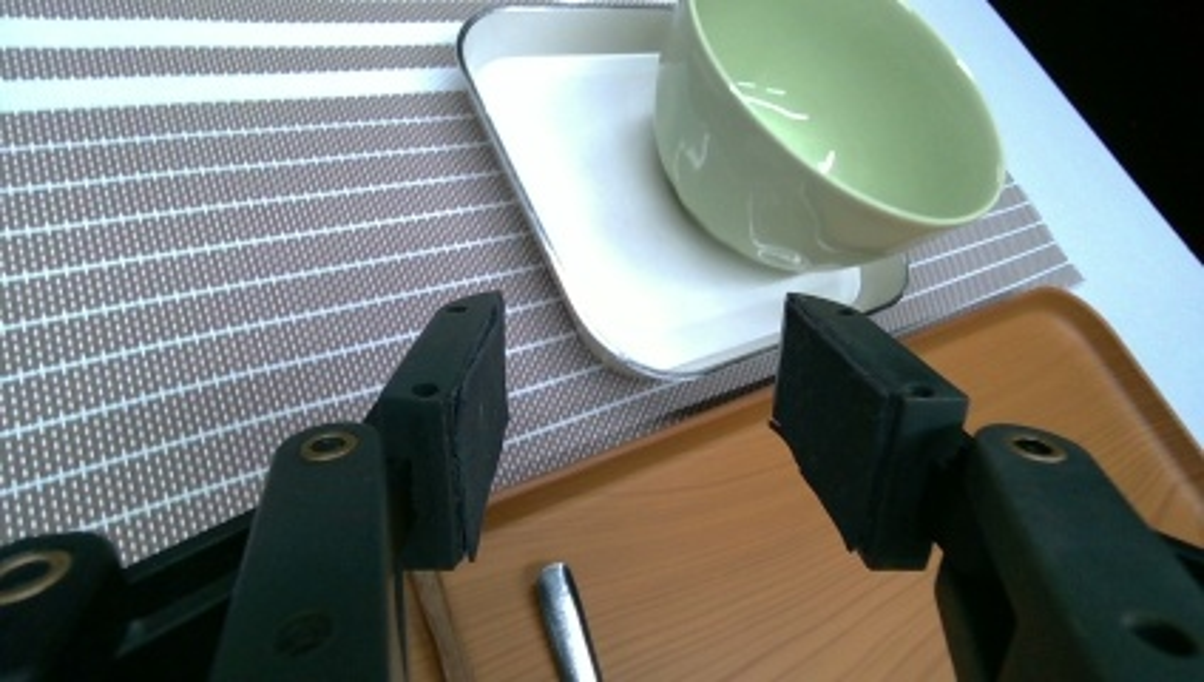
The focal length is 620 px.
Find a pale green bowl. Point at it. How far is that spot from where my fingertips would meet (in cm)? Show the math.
Where the fingertips would meet: pixel (657, 352), depth ≈ 11.2 cm
Pale green bowl: pixel (830, 149), depth ≈ 25.8 cm
Forward = object depth - fingertip depth = 25.8 - 11.2 = 14.6 cm
Right of the fingertips ≈ 8.6 cm
Down from the fingertips ≈ -8.2 cm
Distance = √(forward² + right² + down²) = √(14.6² + 8.6² + (-8.2)²) = 18.8 cm
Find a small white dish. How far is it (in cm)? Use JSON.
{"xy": [674, 305], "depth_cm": 21.0}
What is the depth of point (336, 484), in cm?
6.4
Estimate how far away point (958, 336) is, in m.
0.253
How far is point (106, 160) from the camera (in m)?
0.163
